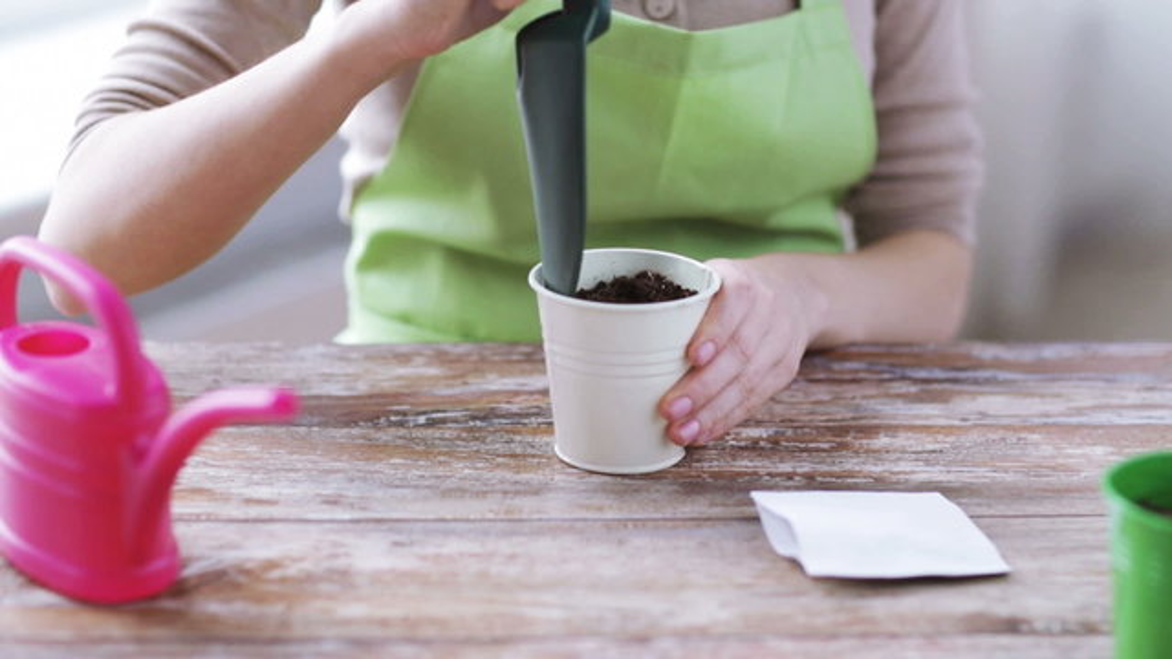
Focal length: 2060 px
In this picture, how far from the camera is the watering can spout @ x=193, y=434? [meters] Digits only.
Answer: 0.965
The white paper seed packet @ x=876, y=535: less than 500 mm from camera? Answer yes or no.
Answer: no
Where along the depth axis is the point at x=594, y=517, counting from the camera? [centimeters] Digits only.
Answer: 106.9
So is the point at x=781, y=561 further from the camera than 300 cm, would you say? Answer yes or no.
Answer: no
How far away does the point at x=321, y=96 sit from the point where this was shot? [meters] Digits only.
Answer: 1.242
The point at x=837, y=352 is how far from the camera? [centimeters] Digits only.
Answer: 131.9
